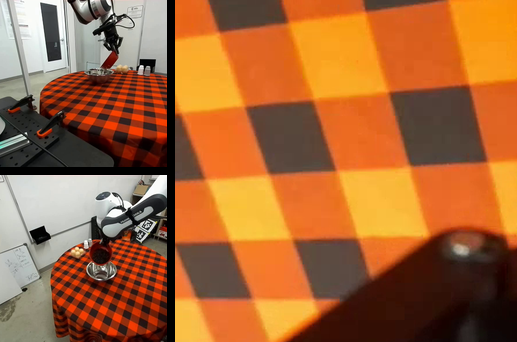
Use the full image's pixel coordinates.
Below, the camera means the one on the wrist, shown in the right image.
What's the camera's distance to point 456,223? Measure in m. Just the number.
0.428

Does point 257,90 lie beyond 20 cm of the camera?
yes

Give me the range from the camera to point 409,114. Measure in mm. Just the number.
406

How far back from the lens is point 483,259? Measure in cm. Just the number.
11.7

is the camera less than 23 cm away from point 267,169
no

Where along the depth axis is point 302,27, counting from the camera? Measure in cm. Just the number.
40.6

